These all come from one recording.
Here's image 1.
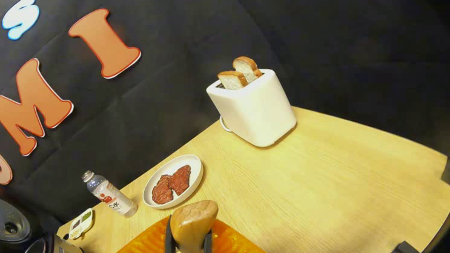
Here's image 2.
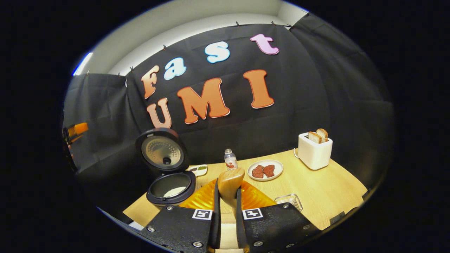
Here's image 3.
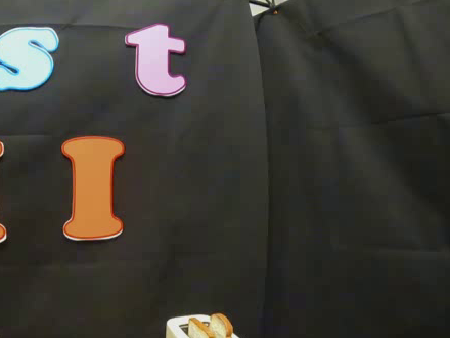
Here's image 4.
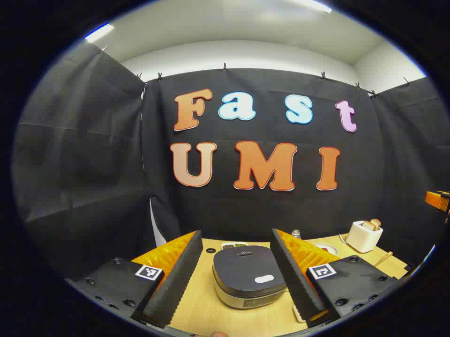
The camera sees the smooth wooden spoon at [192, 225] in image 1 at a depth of 10.1 centimetres.
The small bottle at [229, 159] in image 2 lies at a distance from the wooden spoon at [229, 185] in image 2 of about 46.9 centimetres.
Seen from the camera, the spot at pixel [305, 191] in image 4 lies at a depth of 78.3 centimetres.
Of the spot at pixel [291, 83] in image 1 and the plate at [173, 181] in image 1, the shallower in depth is the plate at [173, 181] in image 1.
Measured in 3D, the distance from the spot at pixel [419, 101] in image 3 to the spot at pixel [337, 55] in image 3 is 30.7 centimetres.
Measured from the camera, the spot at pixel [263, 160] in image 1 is 41.1 centimetres away.
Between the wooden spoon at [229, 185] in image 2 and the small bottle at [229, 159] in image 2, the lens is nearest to the wooden spoon.
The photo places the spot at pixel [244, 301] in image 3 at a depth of 98.0 centimetres.
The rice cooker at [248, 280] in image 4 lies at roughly 25.8 centimetres from the camera.
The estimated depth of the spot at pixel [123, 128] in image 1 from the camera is 62.5 centimetres.
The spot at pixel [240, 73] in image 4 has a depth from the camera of 82.0 centimetres.
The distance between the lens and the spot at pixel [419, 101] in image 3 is 69.3 centimetres.
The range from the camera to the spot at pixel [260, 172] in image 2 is 53.9 centimetres.
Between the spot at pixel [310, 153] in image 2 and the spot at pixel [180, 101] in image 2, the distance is 90.8 centimetres.
